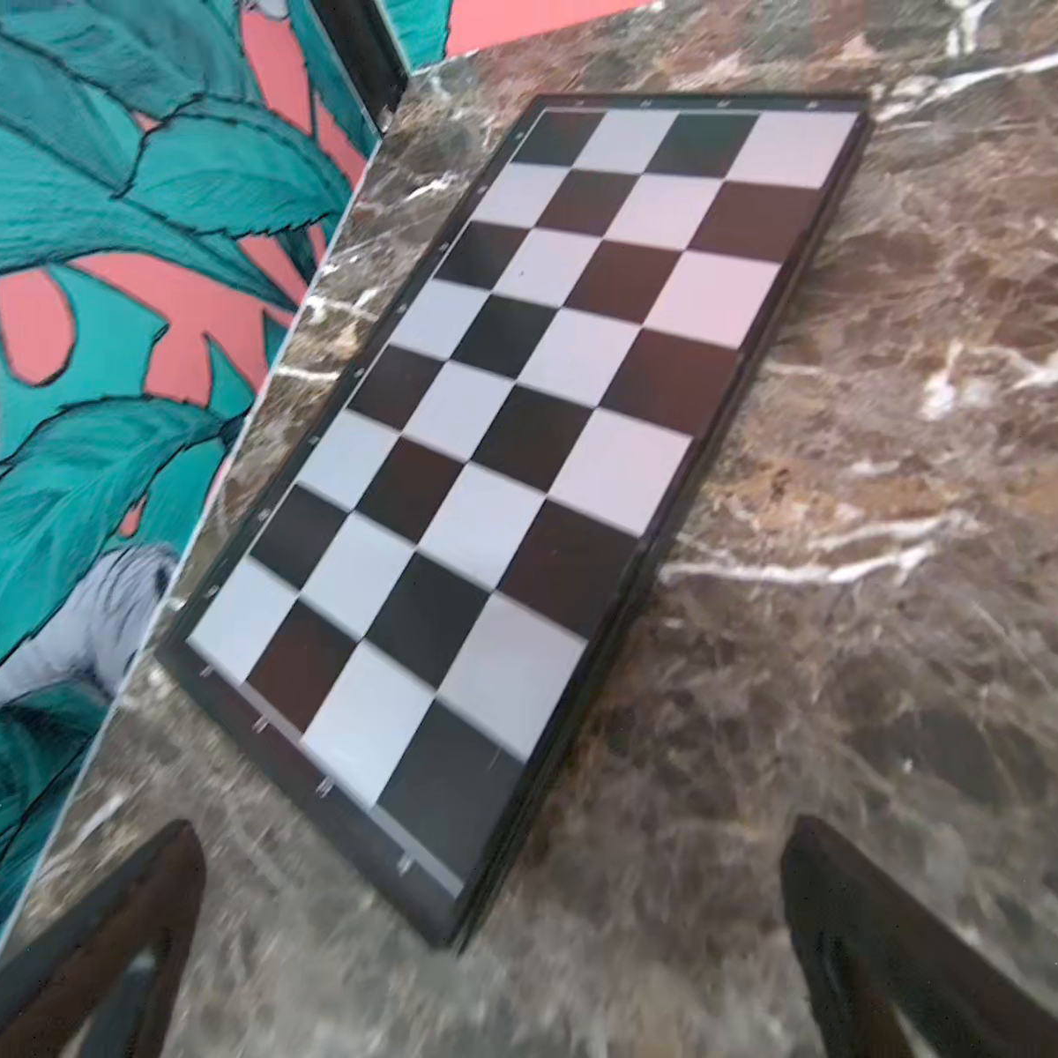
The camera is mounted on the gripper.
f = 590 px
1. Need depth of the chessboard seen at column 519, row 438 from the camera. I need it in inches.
7.8 in
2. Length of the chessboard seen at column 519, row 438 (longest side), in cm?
27.6 cm
